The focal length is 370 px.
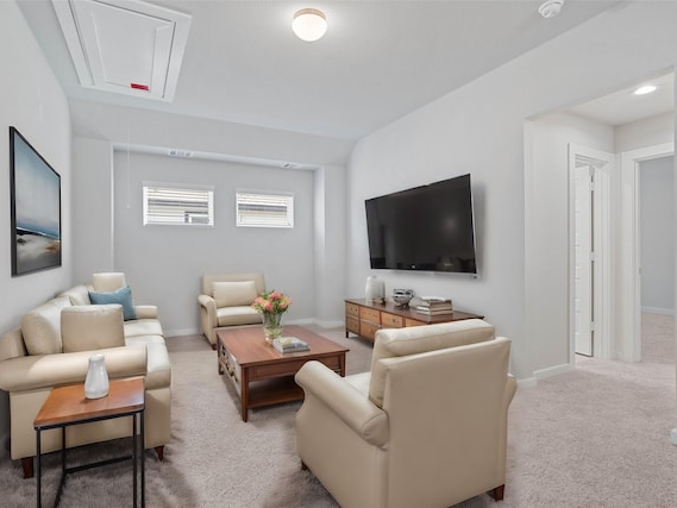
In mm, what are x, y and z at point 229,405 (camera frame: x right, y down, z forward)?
(-866, 1192, 2939)

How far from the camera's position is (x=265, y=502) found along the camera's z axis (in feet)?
5.89

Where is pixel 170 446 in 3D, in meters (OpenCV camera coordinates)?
(-1.04, 1.20, 2.30)

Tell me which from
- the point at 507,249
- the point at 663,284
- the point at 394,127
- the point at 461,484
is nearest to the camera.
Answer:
the point at 461,484

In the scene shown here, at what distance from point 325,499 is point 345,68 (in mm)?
3294

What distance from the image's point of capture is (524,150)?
3311 millimetres

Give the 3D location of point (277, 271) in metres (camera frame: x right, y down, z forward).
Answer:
(-1.00, 0.29, 6.12)

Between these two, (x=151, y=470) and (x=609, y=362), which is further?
(x=609, y=362)

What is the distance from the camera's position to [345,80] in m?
3.65

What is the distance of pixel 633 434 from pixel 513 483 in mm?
1175

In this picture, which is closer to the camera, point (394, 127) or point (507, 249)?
point (507, 249)

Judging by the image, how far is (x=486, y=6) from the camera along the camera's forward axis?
8.50 feet

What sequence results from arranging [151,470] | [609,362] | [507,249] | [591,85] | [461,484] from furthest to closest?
[609,362]
[507,249]
[591,85]
[151,470]
[461,484]

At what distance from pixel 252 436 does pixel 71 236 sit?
3509 mm

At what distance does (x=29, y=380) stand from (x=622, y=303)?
17.1ft

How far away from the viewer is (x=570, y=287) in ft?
12.3

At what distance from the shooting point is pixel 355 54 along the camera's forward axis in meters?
3.16

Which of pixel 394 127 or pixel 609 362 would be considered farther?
pixel 394 127

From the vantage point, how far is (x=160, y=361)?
2431mm

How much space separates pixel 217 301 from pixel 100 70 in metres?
2.96

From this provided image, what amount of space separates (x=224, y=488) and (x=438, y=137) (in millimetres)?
3800

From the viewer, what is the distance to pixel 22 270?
2475mm

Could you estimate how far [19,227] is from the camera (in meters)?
2.43
